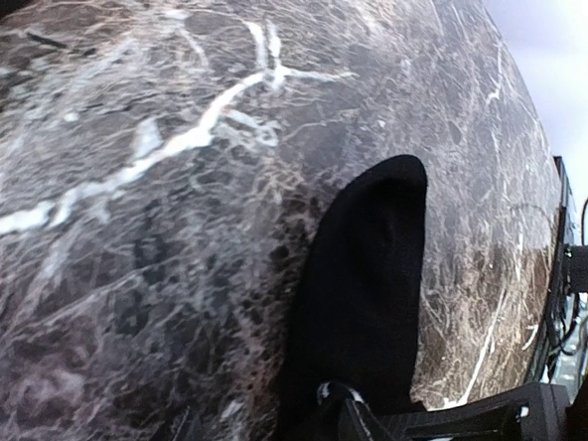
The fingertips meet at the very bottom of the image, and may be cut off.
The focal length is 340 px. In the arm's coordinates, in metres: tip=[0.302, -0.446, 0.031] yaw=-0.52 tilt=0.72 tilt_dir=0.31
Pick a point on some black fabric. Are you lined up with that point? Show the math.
Black fabric: at (353, 317)
Going straight down, the gripper lands at: (245, 404)
Offset right in the picture ≈ 0.042 m
Offset up in the picture ≈ 0.027 m
Picture right, in the arm's axes = (cos(yaw), sin(yaw)) = (cos(-0.52), sin(-0.52)) = (0.868, -0.497)
Picture up, in the arm's axes = (-sin(yaw), cos(yaw)) = (0.497, 0.868)
Move = offset right × picture right + offset up × picture up = 0.042 × (0.868, -0.497) + 0.027 × (0.497, 0.868) = (0.050, 0.003) m
Target = tip + move = (0.302, -0.446) + (0.050, 0.003) = (0.352, -0.443) m
Length of the move = √(0.050² + 0.003²) = 0.050 m
Lined up (within 0.02 m)? 0.050 ≥ 0.02, so no
